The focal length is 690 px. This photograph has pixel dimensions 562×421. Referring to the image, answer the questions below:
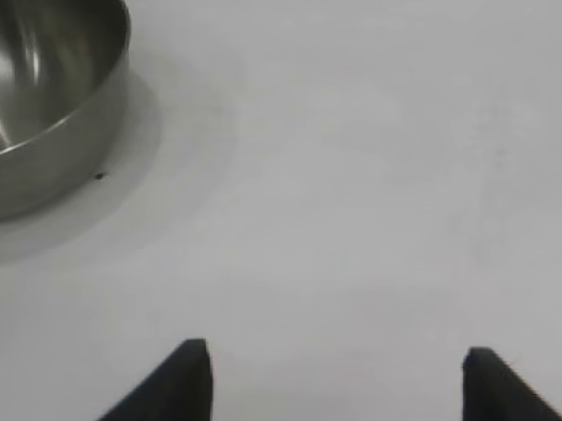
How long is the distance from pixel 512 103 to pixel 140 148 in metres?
0.263

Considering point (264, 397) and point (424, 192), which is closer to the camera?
point (264, 397)

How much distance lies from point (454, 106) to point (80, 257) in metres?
0.270

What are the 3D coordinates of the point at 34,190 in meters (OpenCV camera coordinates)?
(-0.142, -0.012, 0.421)

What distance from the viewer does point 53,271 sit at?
423 millimetres

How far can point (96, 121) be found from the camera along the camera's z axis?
1.381 feet

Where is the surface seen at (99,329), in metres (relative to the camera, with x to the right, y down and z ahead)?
(-0.099, 0.065, 0.393)

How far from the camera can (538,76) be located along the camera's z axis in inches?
19.76

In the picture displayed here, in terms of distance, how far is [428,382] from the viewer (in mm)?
354

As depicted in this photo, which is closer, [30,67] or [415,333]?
[415,333]

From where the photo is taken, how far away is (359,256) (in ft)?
1.347

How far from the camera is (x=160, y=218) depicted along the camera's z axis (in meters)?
0.444

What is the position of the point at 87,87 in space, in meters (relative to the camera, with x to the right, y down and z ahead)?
(-0.135, -0.087, 0.506)

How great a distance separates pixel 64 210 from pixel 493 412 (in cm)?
39.4

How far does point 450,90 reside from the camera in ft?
1.643

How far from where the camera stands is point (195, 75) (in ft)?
1.749

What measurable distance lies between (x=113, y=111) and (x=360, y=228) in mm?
166

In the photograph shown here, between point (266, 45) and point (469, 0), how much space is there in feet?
0.571

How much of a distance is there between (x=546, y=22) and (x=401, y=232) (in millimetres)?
247

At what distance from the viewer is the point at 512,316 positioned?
14.79 inches

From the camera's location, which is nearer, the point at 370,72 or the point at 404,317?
the point at 404,317
